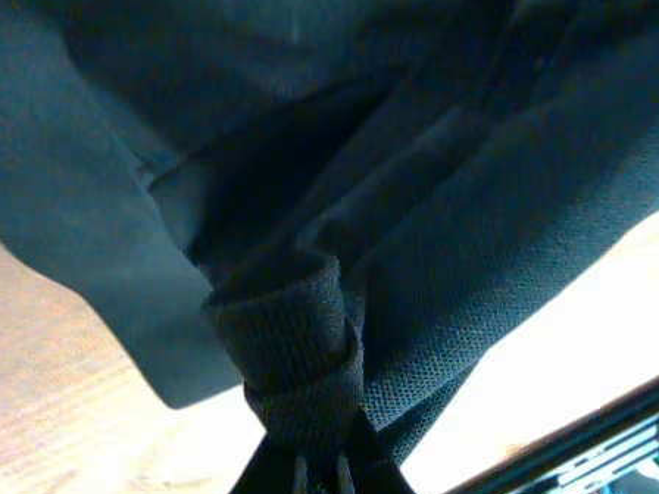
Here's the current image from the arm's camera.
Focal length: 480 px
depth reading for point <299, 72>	190 millimetres
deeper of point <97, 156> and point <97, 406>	point <97, 406>
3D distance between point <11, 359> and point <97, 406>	49 millimetres
